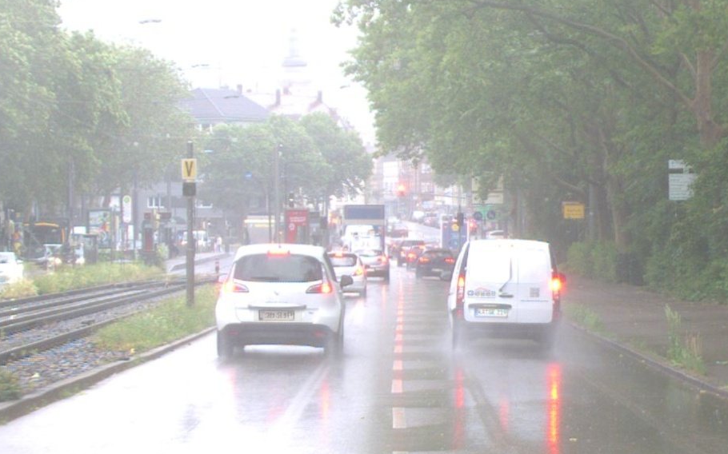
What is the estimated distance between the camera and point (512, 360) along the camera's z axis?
3744cm

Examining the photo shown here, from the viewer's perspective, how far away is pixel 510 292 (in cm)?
4271

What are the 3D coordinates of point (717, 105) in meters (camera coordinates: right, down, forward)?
(9.81, -3.37, 75.96)

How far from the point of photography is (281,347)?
3871 centimetres

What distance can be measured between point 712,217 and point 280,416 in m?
29.3

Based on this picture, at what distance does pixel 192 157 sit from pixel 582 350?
46.5ft

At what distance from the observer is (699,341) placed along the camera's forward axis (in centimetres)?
3636

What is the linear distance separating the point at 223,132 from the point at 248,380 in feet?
53.3

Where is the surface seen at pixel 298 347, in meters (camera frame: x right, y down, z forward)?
(-0.92, 1.70, 38.81)

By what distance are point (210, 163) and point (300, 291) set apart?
16178mm

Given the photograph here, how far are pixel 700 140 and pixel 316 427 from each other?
41833mm

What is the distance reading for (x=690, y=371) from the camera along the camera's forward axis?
120ft

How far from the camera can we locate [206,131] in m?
54.5

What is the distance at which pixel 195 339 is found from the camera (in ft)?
143

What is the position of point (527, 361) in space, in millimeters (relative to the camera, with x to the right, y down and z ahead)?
(2551, 2088, 42610)

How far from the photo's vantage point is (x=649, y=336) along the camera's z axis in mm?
46042

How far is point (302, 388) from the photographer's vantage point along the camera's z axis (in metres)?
38.8
